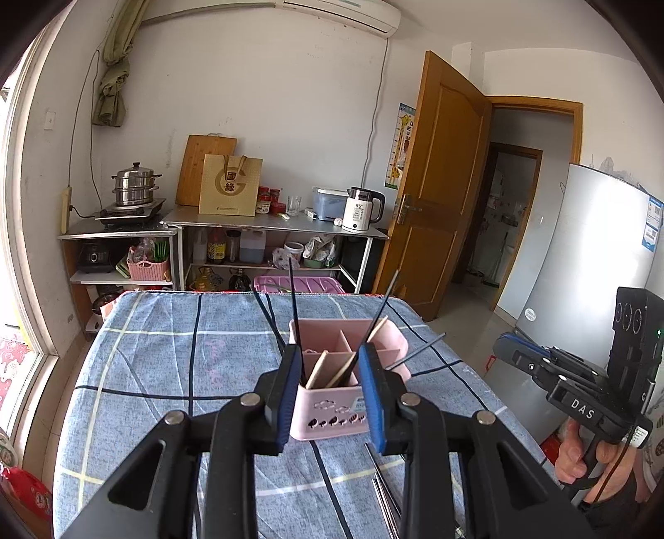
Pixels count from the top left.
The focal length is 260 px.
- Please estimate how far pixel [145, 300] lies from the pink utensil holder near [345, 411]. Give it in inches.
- Somewhere around 19.5 in.
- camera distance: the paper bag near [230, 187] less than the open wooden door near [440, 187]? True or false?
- true
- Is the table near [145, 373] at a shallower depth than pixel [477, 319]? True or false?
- true
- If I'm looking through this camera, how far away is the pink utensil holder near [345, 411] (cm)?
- About 29.4 cm from the camera.
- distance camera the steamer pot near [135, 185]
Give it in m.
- That's 0.927 m.
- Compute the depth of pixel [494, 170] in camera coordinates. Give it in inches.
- That's 103.7 in.
